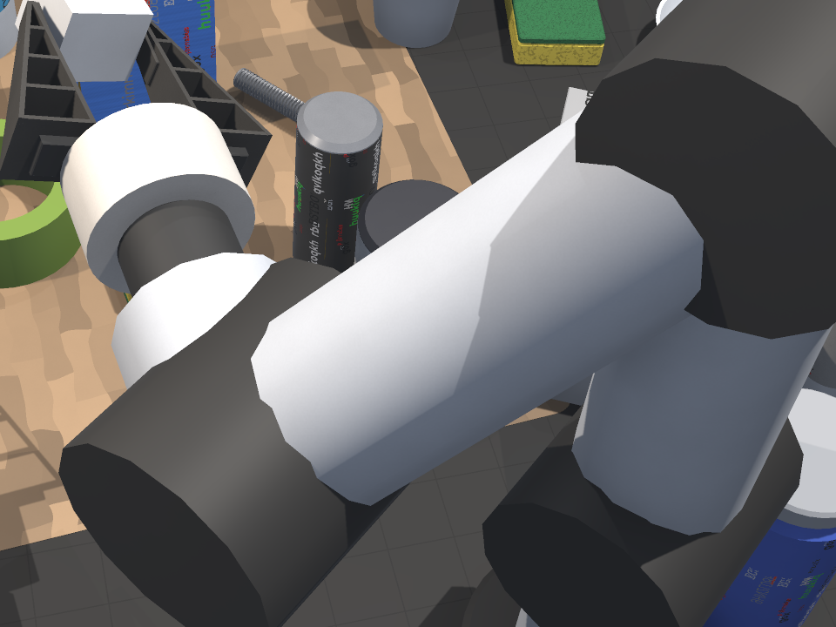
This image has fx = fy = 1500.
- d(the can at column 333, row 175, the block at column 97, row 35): 230 millimetres
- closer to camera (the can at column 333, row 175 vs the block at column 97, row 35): The block
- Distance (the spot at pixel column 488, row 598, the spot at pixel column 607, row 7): 561 millimetres
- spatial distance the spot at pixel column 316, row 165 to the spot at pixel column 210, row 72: 155 millimetres
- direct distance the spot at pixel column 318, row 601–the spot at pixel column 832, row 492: 297 millimetres
